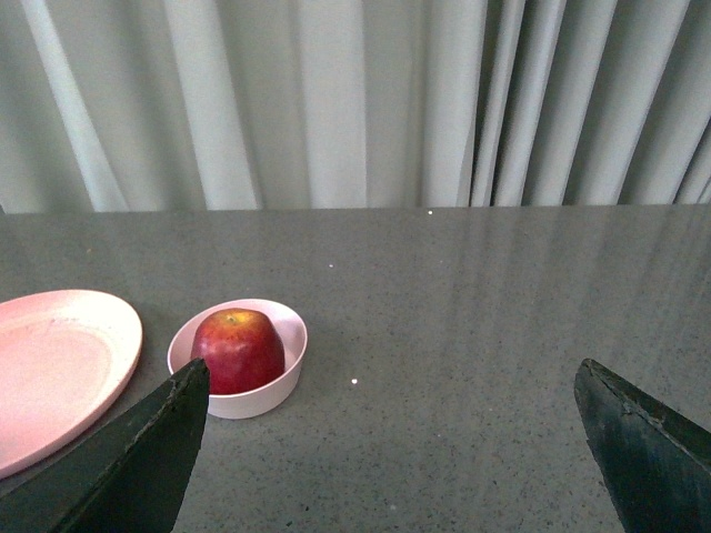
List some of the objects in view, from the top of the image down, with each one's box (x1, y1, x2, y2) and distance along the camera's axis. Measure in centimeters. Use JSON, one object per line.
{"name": "white curtain", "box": [0, 0, 711, 212], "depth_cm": 63.6}
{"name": "pink plate", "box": [0, 290, 142, 479], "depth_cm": 43.6}
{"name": "pink bowl", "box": [167, 299, 308, 420], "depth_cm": 41.9}
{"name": "red apple", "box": [191, 308, 286, 394], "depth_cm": 34.9}

